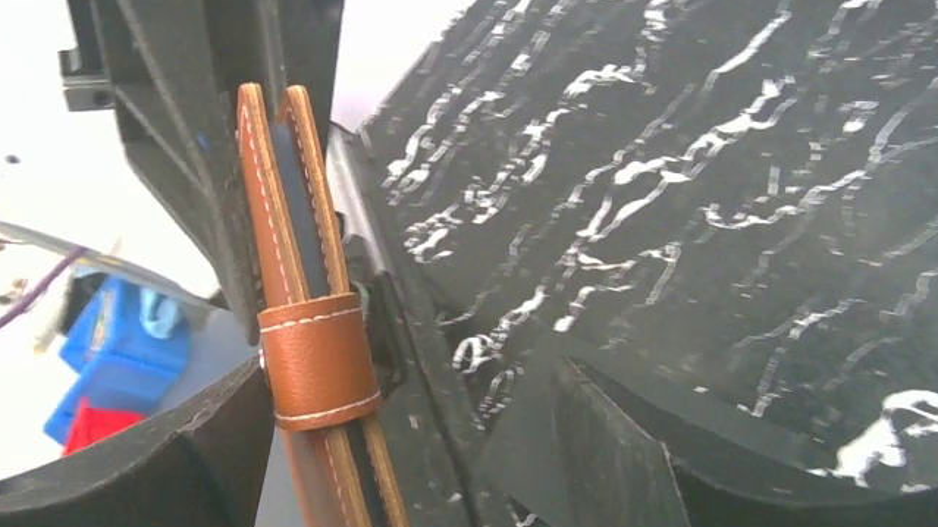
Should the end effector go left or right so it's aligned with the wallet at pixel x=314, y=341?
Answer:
Aligning the TCP with the wallet at pixel x=314, y=341 requires a shift to the left.
